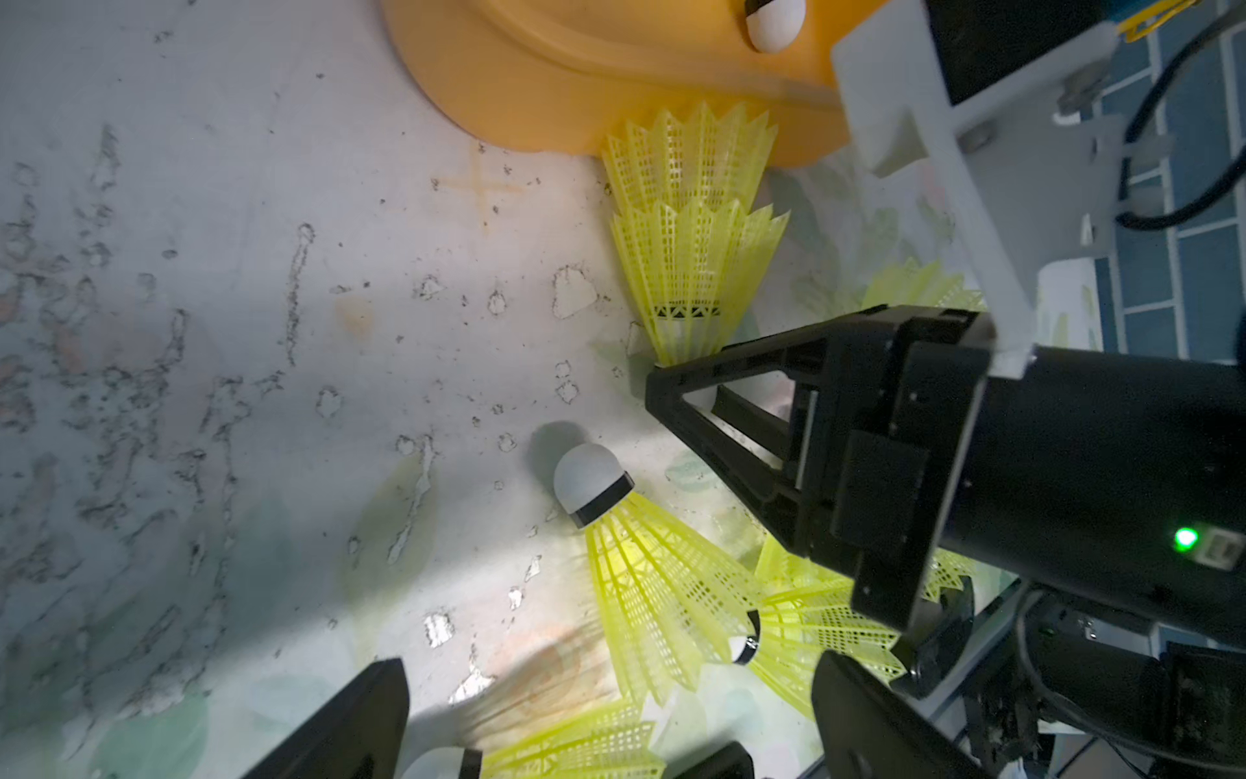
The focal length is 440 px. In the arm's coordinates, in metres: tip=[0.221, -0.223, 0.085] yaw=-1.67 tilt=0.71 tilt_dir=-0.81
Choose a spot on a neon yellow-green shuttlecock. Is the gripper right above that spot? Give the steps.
Neon yellow-green shuttlecock: pixel (672, 163)
Where the gripper would land: (509, 571)
Offset right in the image: about 0.044 m
Offset up in the image: about 0.134 m
Image right, in the arm's axes = (cos(yaw), sin(yaw)) = (cos(-1.67), sin(-1.67)) = (-0.099, -0.995)
Image up, in the arm's axes = (-sin(yaw), cos(yaw)) = (0.995, -0.099)
Move = offset right * image right + offset up * image up = 0.044 * (-0.099, -0.995) + 0.134 * (0.995, -0.099) = (0.129, -0.057) m
Goal = tip + move = (0.221, -0.223) + (0.129, -0.057) = (0.350, -0.280) m
Distance to move = sqrt(0.129^2 + (-0.057)^2) = 0.141 m
Lined up (within 0.02 m)? 0.141 >= 0.02, so no
